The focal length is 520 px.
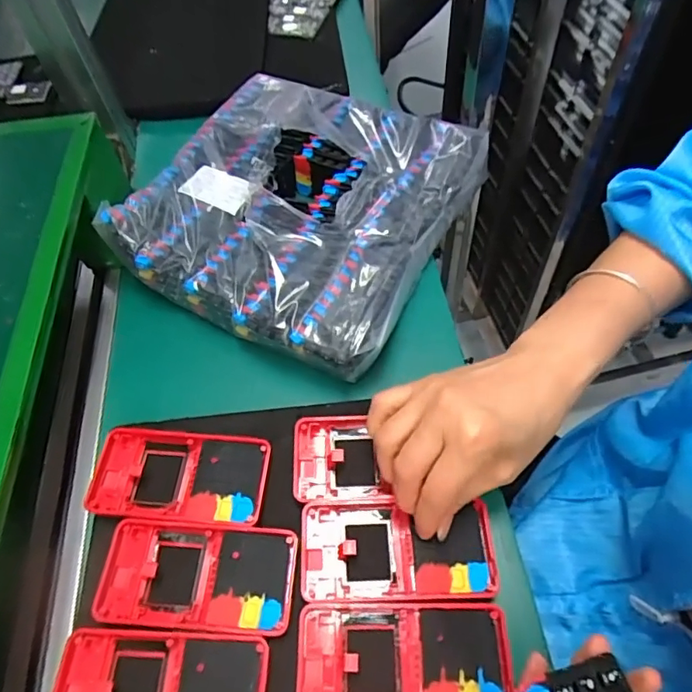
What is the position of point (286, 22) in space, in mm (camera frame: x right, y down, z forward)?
(-84, -455, 735)

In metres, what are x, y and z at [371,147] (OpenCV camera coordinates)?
(0.026, -0.196, 0.517)

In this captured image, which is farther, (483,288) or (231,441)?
(483,288)

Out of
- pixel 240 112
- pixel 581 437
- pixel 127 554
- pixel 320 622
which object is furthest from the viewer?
pixel 240 112

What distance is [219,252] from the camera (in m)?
0.449

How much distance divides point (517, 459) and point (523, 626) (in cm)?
10.9

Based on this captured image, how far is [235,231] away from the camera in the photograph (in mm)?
462

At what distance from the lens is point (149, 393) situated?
49.8 centimetres

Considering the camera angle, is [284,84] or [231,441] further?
[284,84]

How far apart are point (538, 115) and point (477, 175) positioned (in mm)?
333

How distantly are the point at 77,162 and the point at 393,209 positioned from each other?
0.272 metres

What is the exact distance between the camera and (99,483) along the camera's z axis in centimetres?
37.8

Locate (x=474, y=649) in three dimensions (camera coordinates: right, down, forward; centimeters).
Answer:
(7.5, 17.8, 30.7)

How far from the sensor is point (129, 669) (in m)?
0.318

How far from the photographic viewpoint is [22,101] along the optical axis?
2.242 ft

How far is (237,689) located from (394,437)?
0.565ft

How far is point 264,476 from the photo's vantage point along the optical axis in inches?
14.61

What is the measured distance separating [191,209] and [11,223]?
0.464 ft

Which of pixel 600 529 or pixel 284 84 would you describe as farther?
pixel 284 84

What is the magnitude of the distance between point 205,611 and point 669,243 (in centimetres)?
38.7

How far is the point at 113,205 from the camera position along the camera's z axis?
46.6cm

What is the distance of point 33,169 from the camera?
432 mm

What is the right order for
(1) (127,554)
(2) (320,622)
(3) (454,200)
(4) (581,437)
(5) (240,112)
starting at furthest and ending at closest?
(5) (240,112), (3) (454,200), (4) (581,437), (1) (127,554), (2) (320,622)
